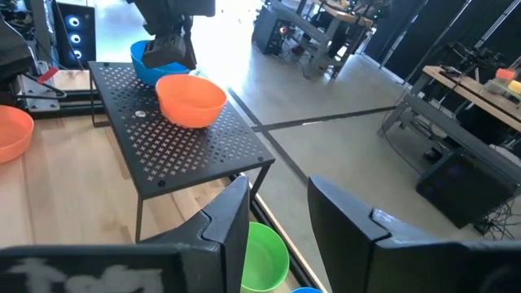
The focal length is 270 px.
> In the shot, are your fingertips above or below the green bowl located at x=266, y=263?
above
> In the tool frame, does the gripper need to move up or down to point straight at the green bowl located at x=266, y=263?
down
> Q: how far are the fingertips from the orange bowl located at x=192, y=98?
42 cm
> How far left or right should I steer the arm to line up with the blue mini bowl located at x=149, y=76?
21 cm left
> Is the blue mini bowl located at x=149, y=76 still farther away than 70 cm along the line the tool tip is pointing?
no
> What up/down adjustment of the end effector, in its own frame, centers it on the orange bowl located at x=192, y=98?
4 cm down
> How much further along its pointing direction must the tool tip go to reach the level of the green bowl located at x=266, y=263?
28 cm
